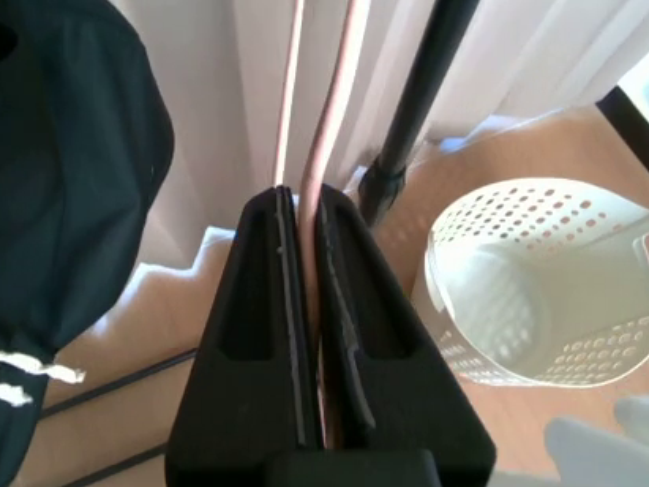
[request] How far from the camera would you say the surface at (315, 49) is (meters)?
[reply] Around 0.794 meters.
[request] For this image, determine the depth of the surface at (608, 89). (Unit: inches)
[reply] Estimated at 57.1 inches.
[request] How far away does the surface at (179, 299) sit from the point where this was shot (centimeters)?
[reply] I'd say 123.2 centimeters.
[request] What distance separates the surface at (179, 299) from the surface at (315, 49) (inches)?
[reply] Around 27.8 inches.
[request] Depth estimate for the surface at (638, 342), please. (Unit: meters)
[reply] Looks like 0.964 meters.
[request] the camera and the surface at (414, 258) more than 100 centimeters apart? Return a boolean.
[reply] True
